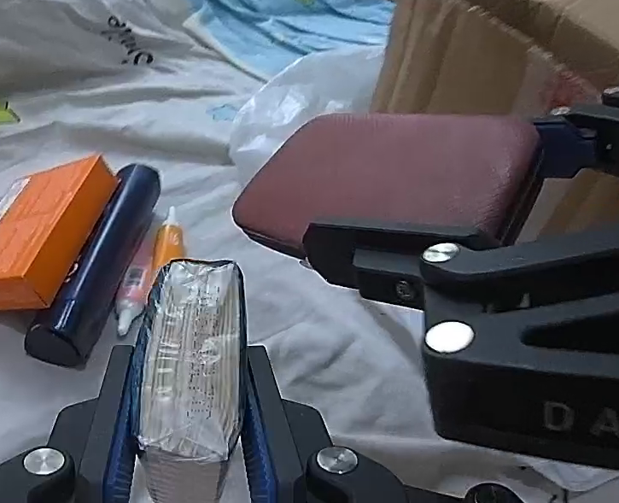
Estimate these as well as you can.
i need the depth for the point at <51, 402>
22.7 cm.
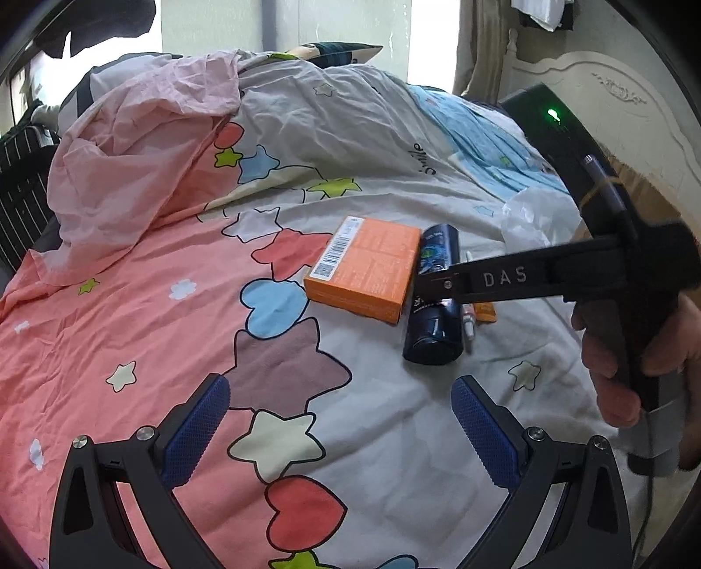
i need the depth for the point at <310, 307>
21.1 cm.
